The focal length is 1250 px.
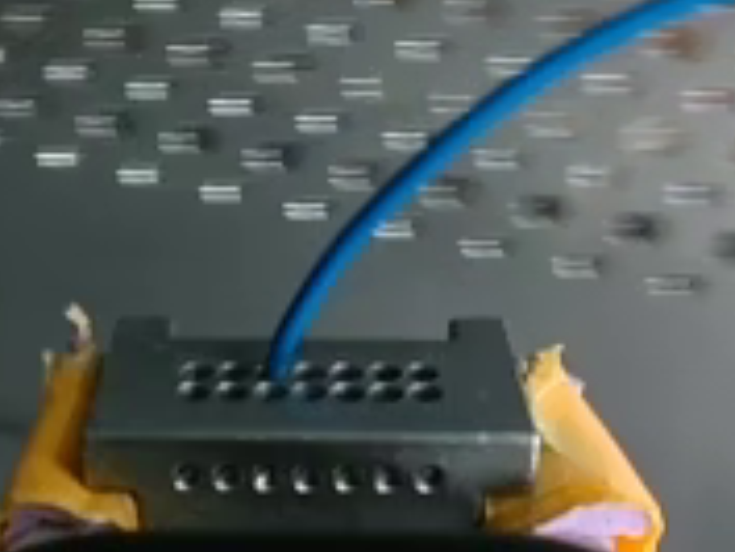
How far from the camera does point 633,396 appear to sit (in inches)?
10.93

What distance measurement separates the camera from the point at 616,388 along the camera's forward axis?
278 mm

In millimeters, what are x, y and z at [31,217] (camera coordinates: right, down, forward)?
(-79, -14, 291)

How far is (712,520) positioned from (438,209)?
90 millimetres

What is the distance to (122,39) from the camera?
0.279 metres

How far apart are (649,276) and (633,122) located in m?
0.033

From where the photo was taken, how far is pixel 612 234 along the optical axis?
0.271m

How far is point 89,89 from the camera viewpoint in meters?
0.282

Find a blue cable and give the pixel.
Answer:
(654, 18)

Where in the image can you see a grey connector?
(301, 446)

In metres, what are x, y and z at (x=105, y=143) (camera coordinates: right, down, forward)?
(-0.060, -0.031, 0.284)

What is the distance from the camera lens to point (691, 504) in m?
0.280

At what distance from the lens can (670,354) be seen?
0.901 feet

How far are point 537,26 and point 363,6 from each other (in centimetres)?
3.8

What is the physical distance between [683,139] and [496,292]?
0.168 ft

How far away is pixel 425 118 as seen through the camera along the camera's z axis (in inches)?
10.72
